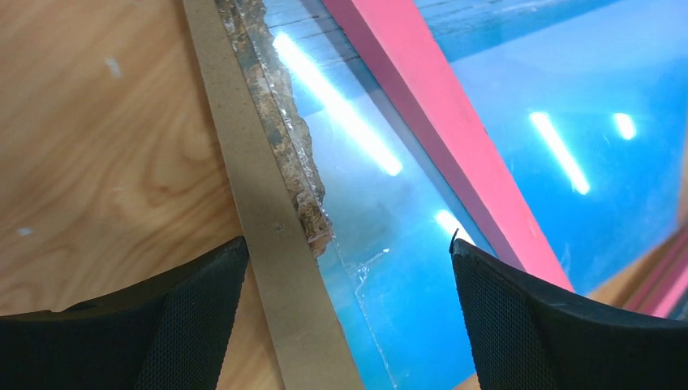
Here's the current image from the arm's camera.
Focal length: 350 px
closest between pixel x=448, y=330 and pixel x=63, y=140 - Pixel x=63, y=140
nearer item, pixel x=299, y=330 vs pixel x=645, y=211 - Pixel x=299, y=330
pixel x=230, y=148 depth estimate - 13.5 cm
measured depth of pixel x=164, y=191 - 13.3 cm
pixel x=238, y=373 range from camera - 16.5 cm
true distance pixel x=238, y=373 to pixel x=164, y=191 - 9.3 cm
